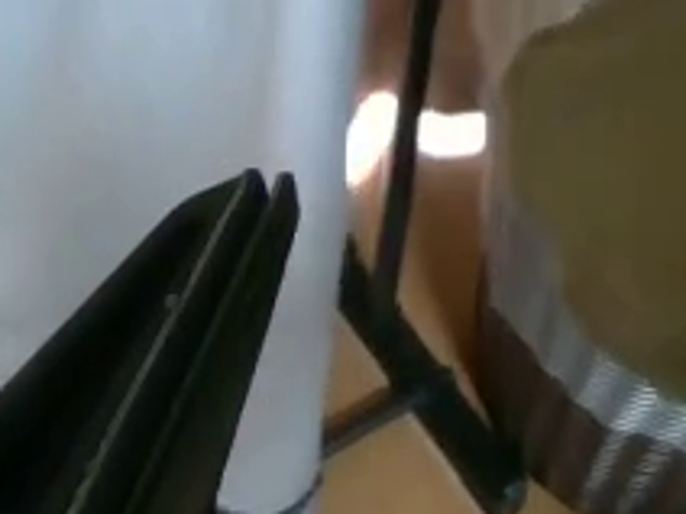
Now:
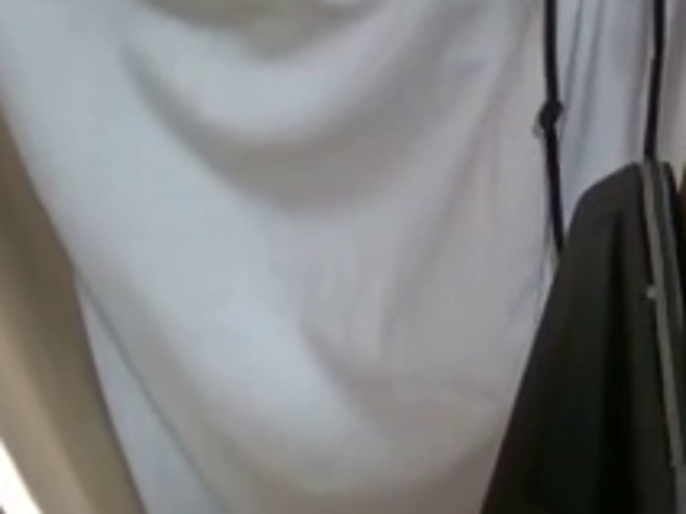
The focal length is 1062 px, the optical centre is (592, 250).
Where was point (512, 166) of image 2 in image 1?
out of view
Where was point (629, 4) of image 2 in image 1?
out of view
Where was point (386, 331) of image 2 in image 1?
out of view
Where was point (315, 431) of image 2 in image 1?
out of view
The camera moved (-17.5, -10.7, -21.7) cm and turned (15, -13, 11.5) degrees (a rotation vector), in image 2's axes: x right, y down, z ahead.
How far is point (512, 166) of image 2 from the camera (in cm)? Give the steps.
In image 1: out of view, so can't triangulate
Depth ≈ 44.1 cm
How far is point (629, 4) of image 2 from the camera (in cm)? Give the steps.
In image 1: out of view, so can't triangulate
Depth ≈ 39.0 cm
